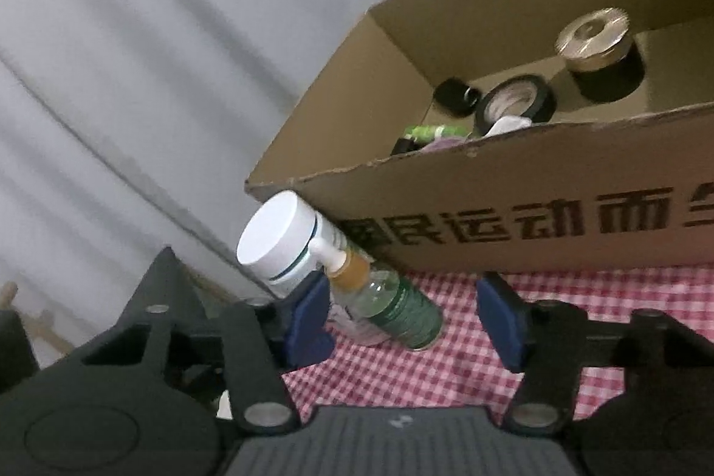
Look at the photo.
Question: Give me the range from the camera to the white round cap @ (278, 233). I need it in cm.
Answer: 24.7 centimetres

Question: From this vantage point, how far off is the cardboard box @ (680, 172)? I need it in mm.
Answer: 147 millimetres

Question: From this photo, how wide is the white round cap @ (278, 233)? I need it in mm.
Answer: 51 millimetres

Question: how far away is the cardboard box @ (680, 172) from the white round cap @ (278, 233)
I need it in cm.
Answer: 20.2 centimetres

